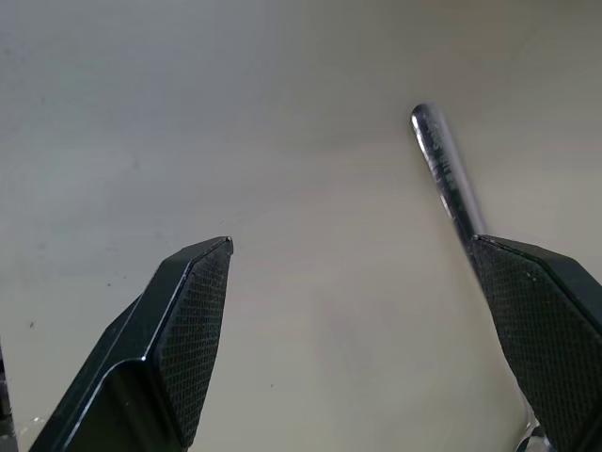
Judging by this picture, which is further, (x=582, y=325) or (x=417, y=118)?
(x=417, y=118)

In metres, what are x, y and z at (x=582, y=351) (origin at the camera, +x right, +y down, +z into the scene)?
(0.048, 0.021, 0.061)

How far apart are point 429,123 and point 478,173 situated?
28 mm

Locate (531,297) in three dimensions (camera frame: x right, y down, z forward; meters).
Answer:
(0.048, 0.014, 0.074)

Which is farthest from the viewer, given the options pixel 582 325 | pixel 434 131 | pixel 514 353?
pixel 434 131

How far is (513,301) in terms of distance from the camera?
0.266ft

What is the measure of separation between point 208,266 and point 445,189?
4.11 inches

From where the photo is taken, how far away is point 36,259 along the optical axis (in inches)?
6.38

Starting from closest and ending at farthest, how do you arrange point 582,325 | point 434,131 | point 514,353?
1. point 582,325
2. point 514,353
3. point 434,131

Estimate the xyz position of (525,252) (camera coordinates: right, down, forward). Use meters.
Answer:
(0.049, 0.006, 0.078)

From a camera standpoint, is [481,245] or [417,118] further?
[417,118]

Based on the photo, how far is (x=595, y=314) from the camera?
6.0cm

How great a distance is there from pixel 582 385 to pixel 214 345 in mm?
69

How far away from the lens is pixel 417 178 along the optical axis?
149 millimetres

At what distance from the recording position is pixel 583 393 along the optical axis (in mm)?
61

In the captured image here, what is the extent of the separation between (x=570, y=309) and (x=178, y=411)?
7.0 cm

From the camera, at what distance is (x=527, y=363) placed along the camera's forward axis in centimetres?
7.6

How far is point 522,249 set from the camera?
81 millimetres

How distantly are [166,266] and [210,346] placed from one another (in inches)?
0.78

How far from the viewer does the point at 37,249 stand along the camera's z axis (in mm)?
162

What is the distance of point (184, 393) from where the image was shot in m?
0.067

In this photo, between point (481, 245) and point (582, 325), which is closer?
point (582, 325)
